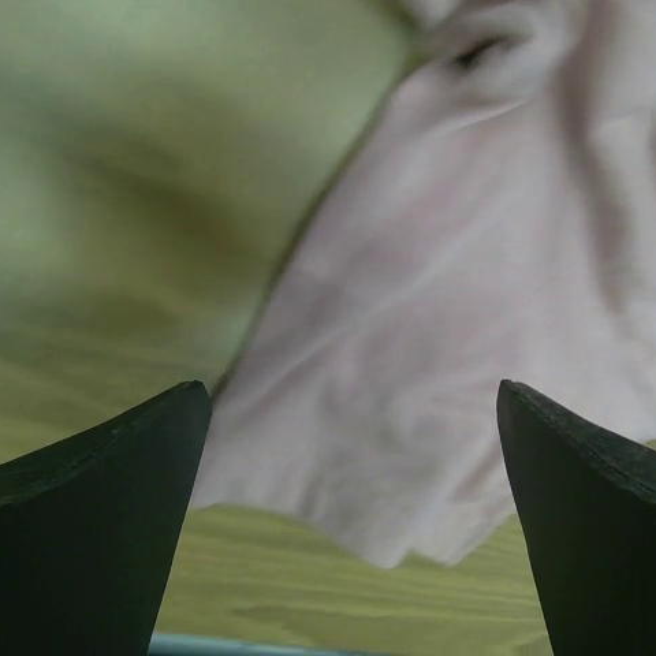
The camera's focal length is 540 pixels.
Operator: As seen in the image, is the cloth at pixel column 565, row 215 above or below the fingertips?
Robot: Above.
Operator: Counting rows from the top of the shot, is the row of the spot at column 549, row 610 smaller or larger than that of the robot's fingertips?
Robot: Larger.
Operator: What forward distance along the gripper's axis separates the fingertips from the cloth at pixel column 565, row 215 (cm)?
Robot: Roughly 8.4 centimetres.
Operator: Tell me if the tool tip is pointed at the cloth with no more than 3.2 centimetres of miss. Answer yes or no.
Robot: No.
